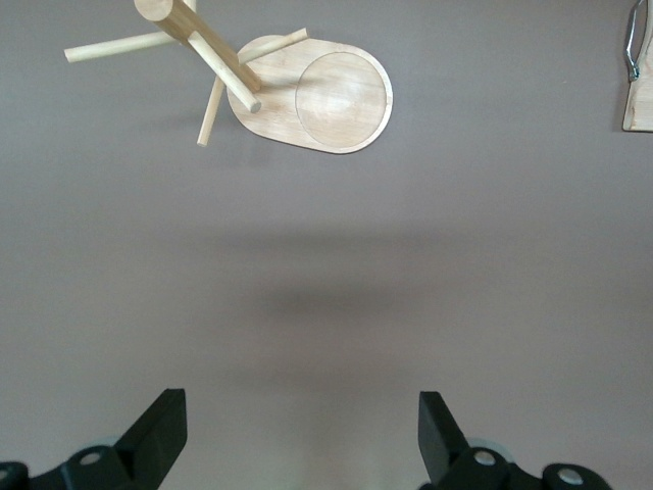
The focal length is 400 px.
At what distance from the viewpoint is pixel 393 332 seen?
59.6cm

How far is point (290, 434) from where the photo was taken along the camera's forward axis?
0.64 meters

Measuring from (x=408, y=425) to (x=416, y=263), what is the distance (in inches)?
10.59

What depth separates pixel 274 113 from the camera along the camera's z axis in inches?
20.59

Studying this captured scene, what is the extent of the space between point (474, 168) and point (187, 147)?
15.53 inches

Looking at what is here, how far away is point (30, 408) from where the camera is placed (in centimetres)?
63.8

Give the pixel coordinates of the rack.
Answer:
(217,51)

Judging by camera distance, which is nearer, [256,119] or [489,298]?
[256,119]

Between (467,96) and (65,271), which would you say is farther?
(65,271)

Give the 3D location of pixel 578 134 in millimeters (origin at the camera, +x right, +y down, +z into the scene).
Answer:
(334, -154, 527)

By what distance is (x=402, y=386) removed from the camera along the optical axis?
2.025ft

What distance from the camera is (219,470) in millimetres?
660

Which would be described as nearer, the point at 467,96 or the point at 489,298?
the point at 467,96

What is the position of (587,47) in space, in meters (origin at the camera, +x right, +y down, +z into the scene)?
(0.330, -0.259, 0.503)

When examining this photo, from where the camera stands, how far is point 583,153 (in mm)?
532

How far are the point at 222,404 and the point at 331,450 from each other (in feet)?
0.63

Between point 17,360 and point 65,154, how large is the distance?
0.34m

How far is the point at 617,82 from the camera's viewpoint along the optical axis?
1.679ft
